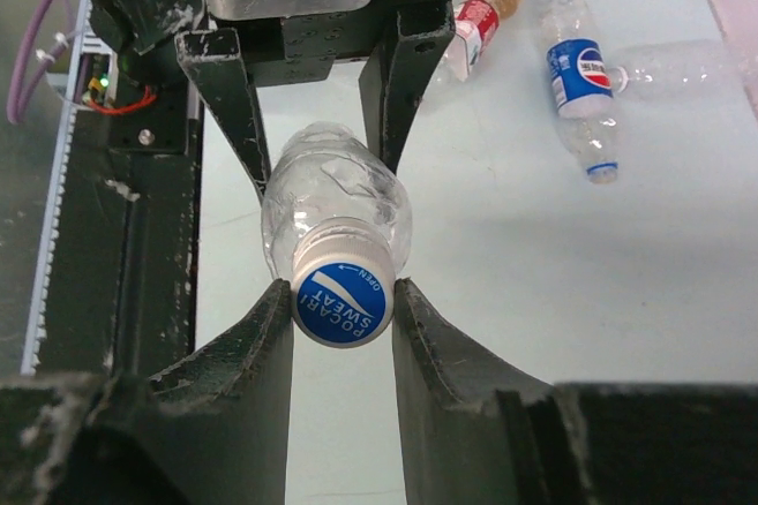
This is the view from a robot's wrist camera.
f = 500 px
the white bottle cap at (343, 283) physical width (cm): 2.7
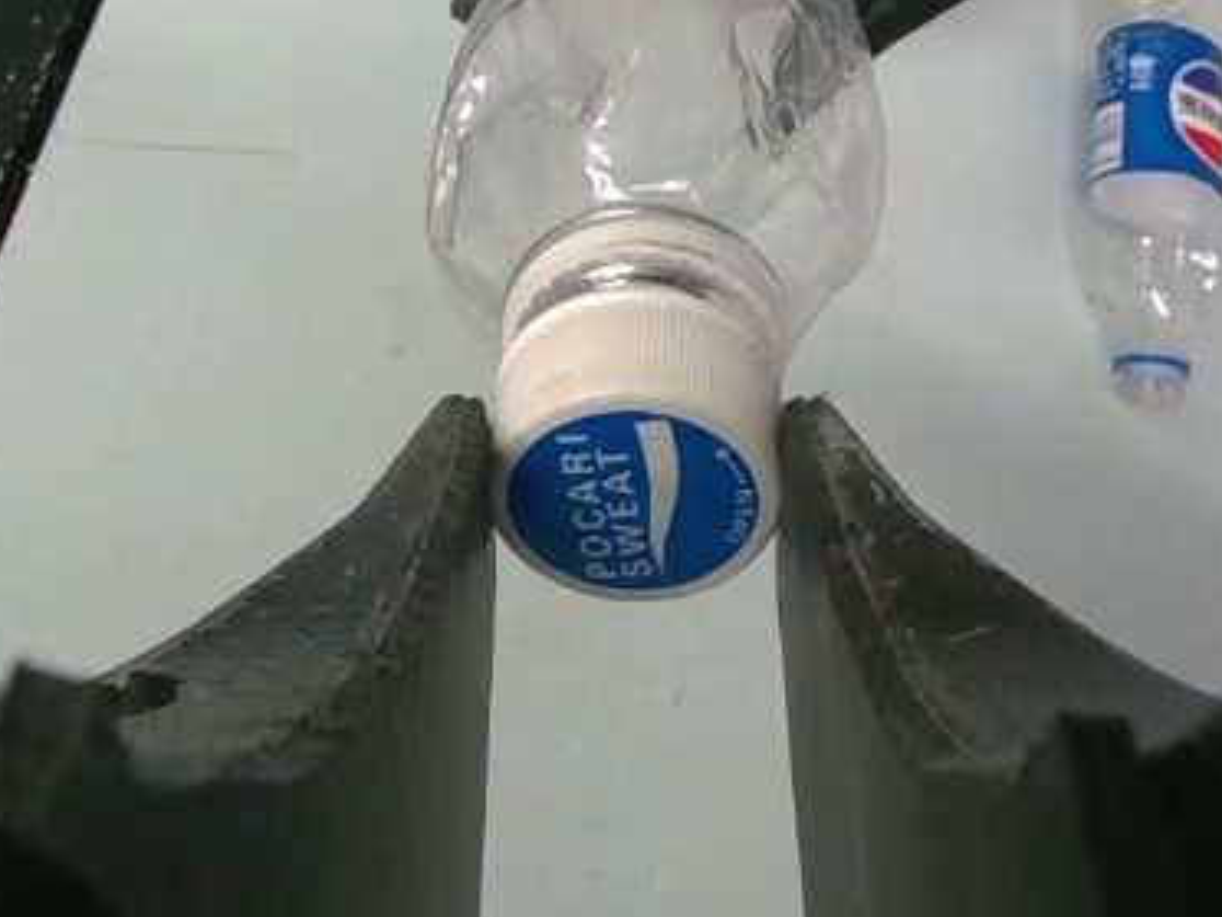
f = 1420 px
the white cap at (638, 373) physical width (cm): 2.8
